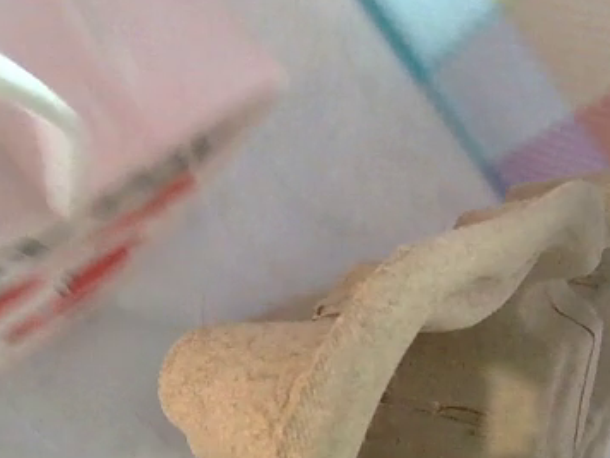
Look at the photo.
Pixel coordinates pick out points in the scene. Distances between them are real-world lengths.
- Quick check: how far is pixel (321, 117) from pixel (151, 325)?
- 7.8 in.
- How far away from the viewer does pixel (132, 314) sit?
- 15.7 in.
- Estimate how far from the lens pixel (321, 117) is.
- 19.7 in.
